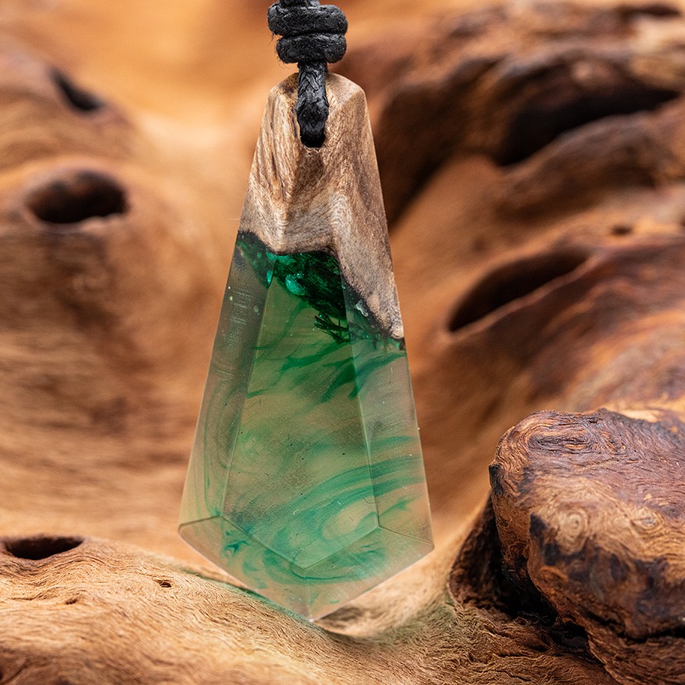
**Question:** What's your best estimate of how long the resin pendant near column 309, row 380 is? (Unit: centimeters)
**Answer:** 4.4 cm

